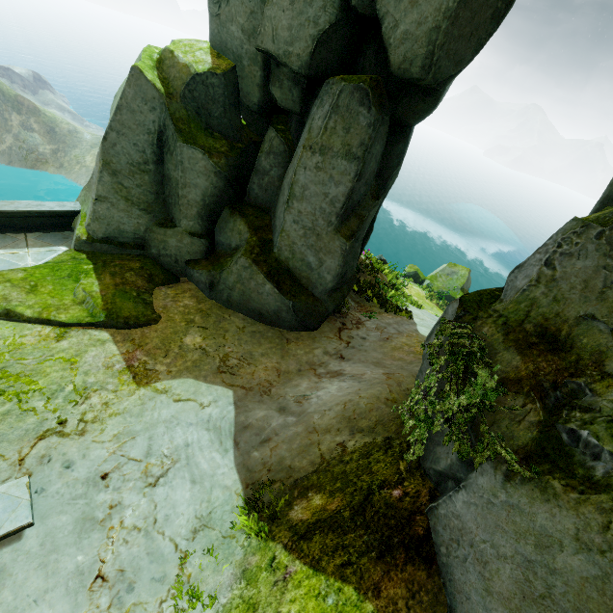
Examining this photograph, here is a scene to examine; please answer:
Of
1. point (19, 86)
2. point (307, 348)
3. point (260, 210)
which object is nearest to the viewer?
point (307, 348)

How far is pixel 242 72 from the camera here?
9.44 meters

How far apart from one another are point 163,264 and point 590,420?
37.5 feet

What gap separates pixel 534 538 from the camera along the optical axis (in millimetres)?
3204

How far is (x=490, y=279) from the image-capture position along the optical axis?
243ft

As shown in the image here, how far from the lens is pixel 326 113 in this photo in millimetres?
7954

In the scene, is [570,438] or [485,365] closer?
[570,438]

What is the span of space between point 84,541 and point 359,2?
37.8 ft

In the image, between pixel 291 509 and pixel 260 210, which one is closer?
pixel 291 509

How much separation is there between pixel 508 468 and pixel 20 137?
50509mm

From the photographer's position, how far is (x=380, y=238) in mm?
72627

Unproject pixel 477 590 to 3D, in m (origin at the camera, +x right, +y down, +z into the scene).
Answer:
(1.92, 3.19, 3.46)

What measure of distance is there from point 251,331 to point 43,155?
1673 inches

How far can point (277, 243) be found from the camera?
938 centimetres

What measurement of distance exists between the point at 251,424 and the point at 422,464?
370 centimetres

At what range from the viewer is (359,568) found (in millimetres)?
4073

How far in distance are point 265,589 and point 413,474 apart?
2.80m

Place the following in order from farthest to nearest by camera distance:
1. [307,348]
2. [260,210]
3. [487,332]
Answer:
[260,210]
[307,348]
[487,332]

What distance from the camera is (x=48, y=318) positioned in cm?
756

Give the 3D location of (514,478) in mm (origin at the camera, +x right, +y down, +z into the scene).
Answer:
(2330, 1930, 3458)

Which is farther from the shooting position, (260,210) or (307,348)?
(260,210)

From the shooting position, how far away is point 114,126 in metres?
8.75

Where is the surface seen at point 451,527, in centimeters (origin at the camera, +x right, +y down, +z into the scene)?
(183, 279, 389)
